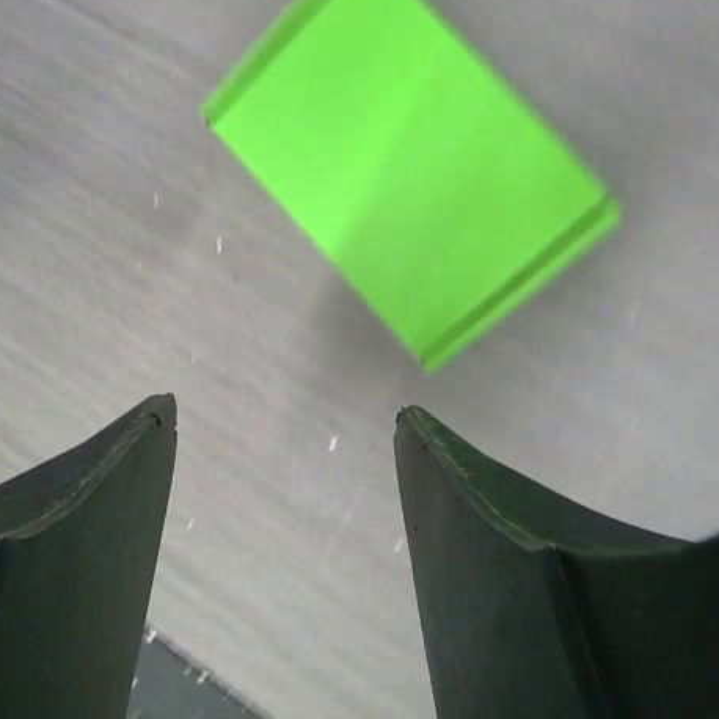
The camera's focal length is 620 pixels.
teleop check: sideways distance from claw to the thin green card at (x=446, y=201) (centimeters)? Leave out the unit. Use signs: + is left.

-5.3

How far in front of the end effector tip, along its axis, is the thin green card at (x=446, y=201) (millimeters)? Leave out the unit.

86

